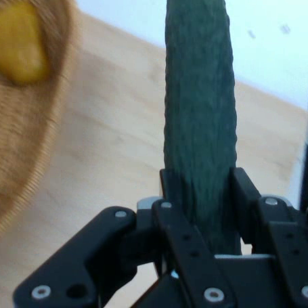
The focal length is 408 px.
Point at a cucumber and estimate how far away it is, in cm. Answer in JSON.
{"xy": [202, 118], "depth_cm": 19.2}
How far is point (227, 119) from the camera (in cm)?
19.6
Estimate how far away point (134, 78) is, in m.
0.474
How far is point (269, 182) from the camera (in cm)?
45.5
